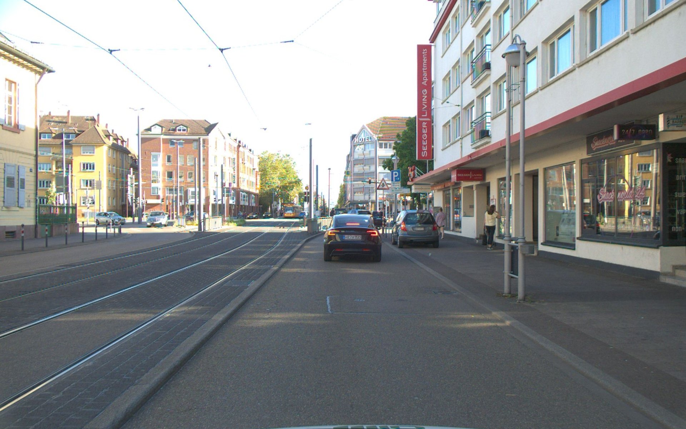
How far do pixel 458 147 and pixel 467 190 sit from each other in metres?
2.60

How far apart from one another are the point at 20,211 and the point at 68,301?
931 inches

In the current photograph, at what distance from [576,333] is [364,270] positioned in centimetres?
842

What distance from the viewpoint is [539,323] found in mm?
8107

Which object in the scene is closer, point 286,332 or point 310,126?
point 286,332

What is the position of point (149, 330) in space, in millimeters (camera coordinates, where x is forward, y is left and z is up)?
(7013, 2415, -1385)

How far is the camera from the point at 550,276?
44.4ft

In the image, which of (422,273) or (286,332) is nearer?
(286,332)

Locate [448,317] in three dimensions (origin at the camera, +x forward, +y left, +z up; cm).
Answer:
(864, -149, -152)

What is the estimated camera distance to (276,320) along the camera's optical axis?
322 inches

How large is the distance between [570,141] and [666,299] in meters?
7.87

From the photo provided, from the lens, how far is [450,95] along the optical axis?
34.3 m

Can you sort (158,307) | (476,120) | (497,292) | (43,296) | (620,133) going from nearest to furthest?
(158,307) → (43,296) → (497,292) → (620,133) → (476,120)

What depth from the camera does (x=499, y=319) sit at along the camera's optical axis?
861 centimetres

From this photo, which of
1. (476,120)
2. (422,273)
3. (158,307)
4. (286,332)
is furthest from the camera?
(476,120)

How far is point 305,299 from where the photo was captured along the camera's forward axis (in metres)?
10.2

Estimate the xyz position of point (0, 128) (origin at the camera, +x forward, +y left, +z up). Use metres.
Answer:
(27.87, 16.80, 3.80)

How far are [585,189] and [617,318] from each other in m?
8.45

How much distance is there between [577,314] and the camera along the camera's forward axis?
8.75 metres

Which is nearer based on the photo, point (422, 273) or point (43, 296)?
point (43, 296)

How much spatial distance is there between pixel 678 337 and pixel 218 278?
353 inches

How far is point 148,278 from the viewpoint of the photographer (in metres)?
12.8

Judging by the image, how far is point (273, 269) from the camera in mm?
14743
